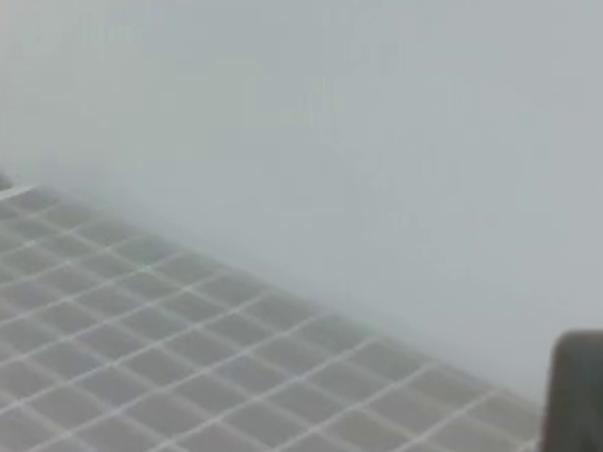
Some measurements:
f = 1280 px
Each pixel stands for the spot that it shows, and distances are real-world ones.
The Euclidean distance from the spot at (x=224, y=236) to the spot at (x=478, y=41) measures 26.1 centimetres.
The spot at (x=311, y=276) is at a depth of 86.0 centimetres.
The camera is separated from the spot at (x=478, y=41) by 72.0 centimetres.
